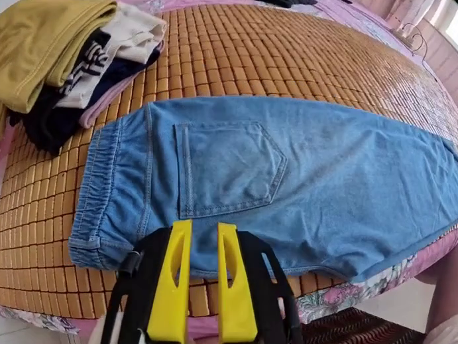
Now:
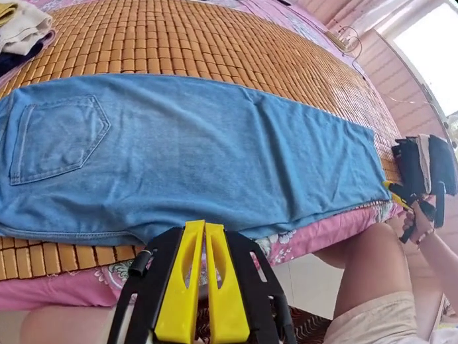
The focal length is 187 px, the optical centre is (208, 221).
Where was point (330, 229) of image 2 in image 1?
[435, 251]
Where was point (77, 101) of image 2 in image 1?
[244, 127]
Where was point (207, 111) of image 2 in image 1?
[356, 143]
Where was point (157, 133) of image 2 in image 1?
[327, 166]
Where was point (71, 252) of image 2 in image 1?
hidden
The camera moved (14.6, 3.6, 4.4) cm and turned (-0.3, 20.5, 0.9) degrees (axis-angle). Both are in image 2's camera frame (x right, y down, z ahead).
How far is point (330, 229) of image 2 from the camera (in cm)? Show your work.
In image 1: (435, 251)
Lens distortion: too large to triangulate
Estimated depth ≈ 32.5 cm
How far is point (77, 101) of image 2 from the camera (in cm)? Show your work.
In image 1: (244, 127)
Lens distortion: too large to triangulate
Estimated depth ≈ 19.6 cm
